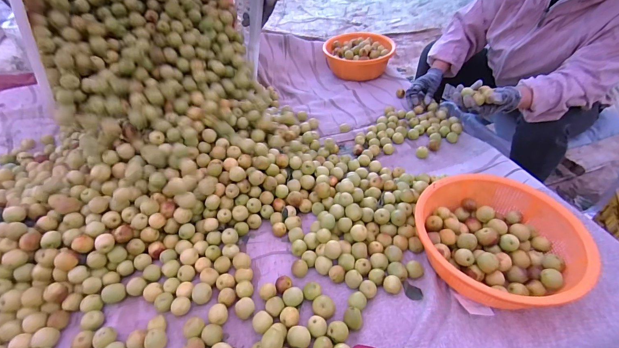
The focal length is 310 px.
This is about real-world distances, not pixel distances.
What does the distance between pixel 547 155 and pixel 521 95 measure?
230 millimetres

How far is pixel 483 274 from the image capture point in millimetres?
520

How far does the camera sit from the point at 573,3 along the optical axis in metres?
0.722

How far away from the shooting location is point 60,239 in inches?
21.45

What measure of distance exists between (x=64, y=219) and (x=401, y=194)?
64.5cm

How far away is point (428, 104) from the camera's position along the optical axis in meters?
0.979

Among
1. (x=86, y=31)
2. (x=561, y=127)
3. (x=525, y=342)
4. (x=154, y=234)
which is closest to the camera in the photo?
(x=525, y=342)

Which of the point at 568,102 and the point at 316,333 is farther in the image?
the point at 568,102

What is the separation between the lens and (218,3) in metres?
0.850

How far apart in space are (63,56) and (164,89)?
18.8 cm

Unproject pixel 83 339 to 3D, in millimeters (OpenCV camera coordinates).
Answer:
(-330, 242, 453)

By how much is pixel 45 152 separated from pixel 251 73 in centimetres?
57.1

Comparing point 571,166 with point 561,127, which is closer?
point 561,127

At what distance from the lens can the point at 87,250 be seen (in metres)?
0.534

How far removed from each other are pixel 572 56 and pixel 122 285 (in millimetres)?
1090

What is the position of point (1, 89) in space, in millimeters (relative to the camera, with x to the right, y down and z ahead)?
(-1096, -302, 1106)

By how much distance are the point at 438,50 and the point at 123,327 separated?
1.088 m

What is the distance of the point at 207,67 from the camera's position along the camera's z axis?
2.563ft

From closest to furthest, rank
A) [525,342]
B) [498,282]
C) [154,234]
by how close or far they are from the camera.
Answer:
[525,342] → [498,282] → [154,234]

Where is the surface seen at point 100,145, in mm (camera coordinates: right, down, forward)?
(-431, -60, 642)

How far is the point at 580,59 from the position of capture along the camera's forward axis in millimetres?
733

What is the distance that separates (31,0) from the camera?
2.066 ft

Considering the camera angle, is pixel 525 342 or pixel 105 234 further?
pixel 105 234
